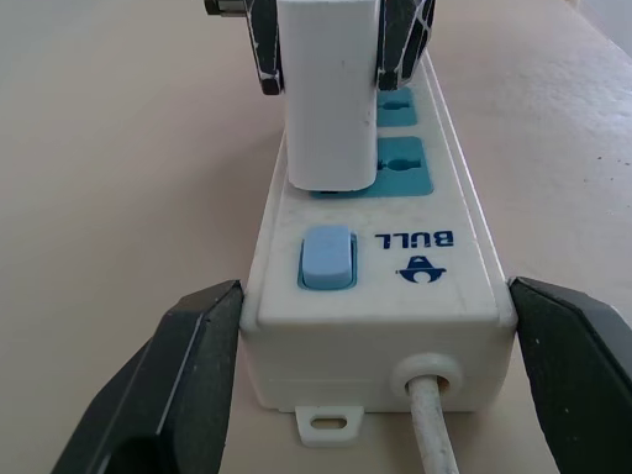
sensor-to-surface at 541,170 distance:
19.2 cm.
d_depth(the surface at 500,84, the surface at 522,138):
4.6 cm.
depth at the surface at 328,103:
11.1 cm.
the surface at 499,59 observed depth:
28.5 cm.
